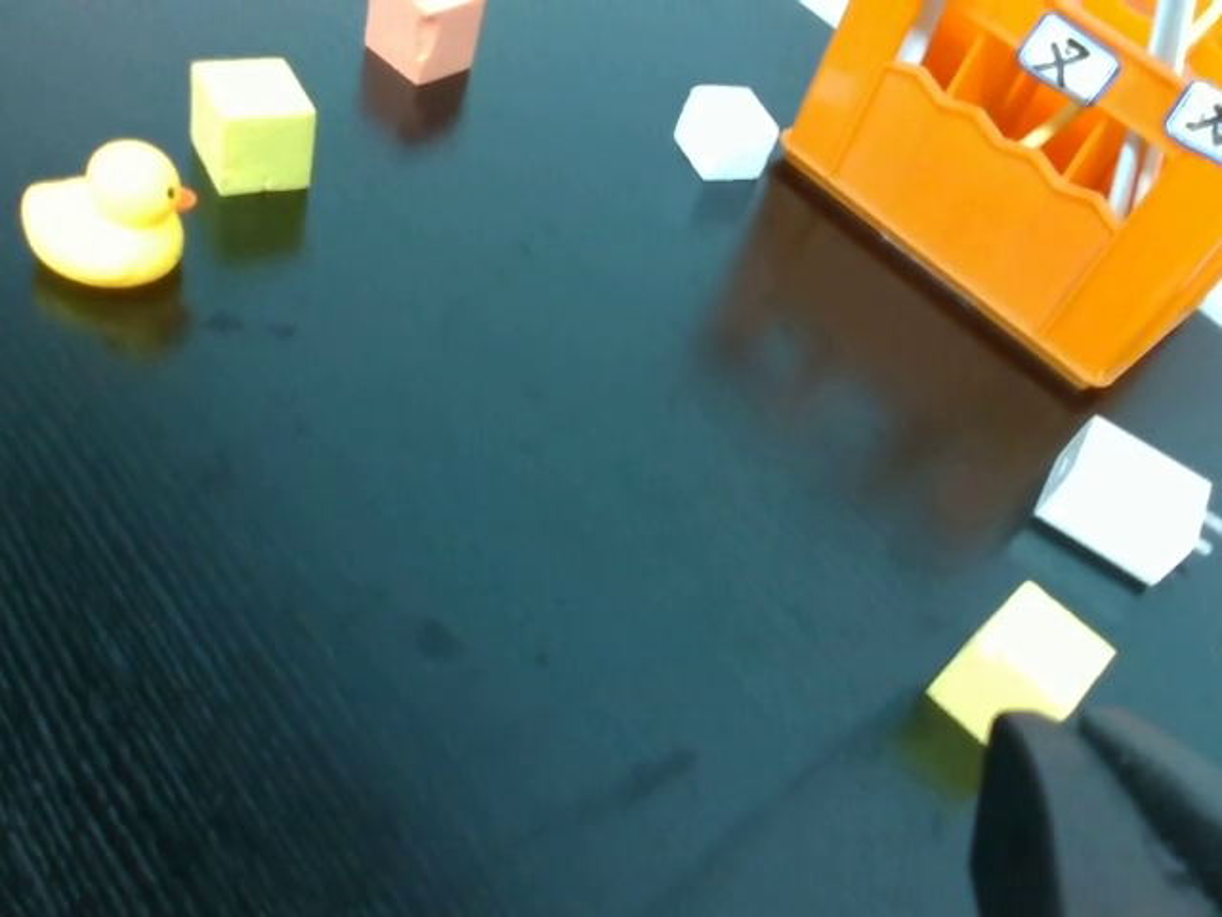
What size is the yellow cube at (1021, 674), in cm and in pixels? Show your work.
Physical span ~ 4.9 cm
Opposite edges: (971, 732), (1073, 615)
Span in pixels = sqrt((1073 - 971)**2 + (732 - 615)**2) = 155 px
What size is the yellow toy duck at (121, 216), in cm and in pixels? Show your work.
Physical span ~ 5.0 cm
Opposite edges: (43, 261), (181, 184)
Span in pixels = sqrt((181 - 43)**2 + (261 - 184)**2) = 158 px
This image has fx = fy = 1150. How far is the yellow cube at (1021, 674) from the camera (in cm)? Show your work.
Depth = focal length * physical span / span in pixels = 1150 * 4.9 / 155 = 36.4 cm
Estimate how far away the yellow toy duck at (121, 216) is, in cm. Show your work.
Depth = focal length * physical span / span in pixels = 1150 * 5.0 / 158 = 36.4 cm
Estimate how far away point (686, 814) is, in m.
0.327
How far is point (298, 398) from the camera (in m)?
0.380
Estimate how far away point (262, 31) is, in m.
0.494
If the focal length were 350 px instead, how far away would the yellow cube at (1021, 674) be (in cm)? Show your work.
Depth = focal length * physical span / span in pixels = 350 * 4.9 / 155 = 11.1 cm
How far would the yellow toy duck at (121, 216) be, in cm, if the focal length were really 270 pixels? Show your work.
Depth = focal length * physical span / span in pixels = 270 * 5.0 / 158 = 8.5 cm
